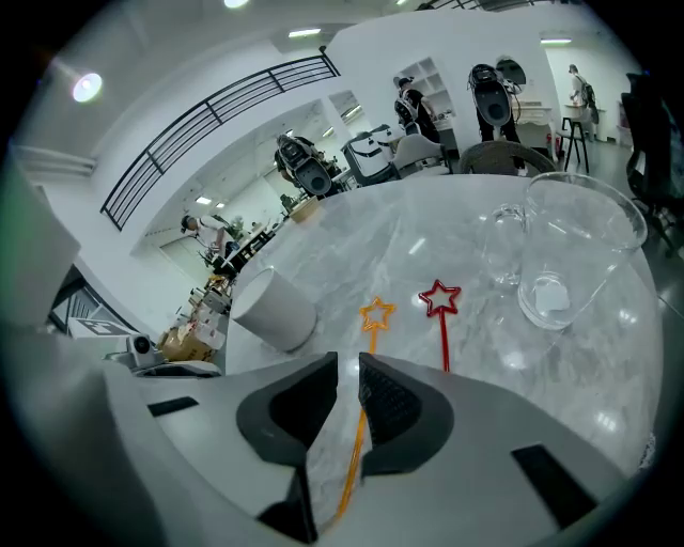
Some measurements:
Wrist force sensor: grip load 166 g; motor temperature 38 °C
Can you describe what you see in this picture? My gripper is over a pale marble-patterned round table holding two star-tipped sticks, a white cup and clear containers, in a bright room with several people in the background.
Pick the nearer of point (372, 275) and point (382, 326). point (382, 326)
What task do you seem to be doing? Picking up a star-tipped stick
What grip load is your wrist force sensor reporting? 166 g
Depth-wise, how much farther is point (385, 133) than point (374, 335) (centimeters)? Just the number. 266.9
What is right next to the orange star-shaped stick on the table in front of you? A red star-shaped stick is next to it, on its right.
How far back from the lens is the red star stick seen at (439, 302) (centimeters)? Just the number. 15.2
